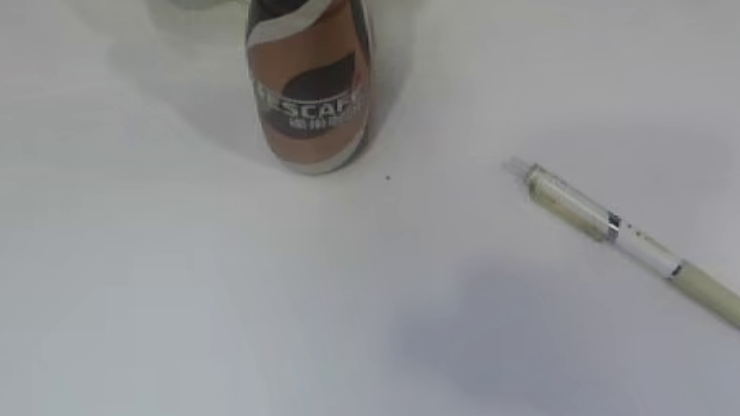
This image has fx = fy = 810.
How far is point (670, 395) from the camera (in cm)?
36.3
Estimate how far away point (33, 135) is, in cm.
43.2
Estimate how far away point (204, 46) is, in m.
0.45
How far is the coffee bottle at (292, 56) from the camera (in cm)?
34.9
